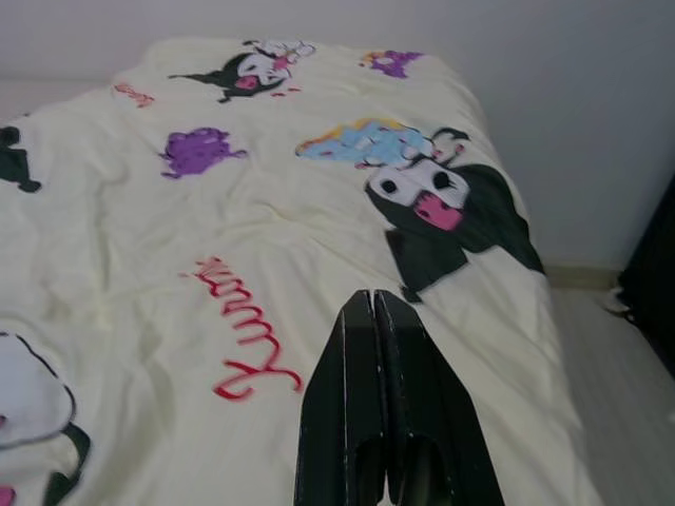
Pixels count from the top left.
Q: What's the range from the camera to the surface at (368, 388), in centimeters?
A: Somewhere near 8 centimeters.
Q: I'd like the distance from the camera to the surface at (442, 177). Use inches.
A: Somewhere near 16 inches.
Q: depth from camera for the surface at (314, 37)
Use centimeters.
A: It's about 82 centimeters away.
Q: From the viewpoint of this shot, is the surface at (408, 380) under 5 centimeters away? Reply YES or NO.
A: NO.
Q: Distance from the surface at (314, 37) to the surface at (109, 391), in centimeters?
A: Approximately 77 centimeters.
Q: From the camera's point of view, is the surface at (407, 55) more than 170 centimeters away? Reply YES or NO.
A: NO.
